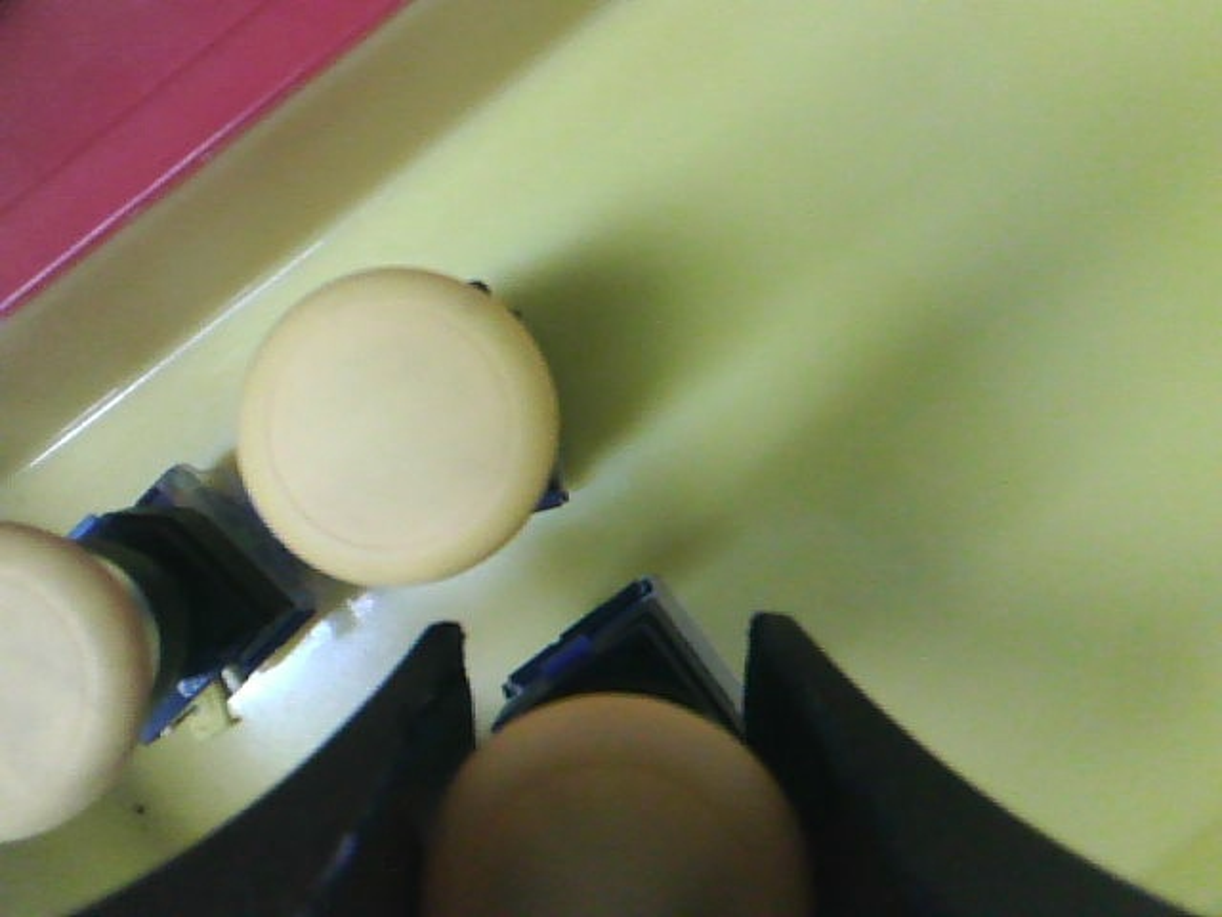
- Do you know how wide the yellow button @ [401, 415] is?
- 3.9 centimeters
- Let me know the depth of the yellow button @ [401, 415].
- 11.3 centimeters
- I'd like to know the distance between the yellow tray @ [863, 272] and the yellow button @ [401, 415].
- 10.9 centimeters
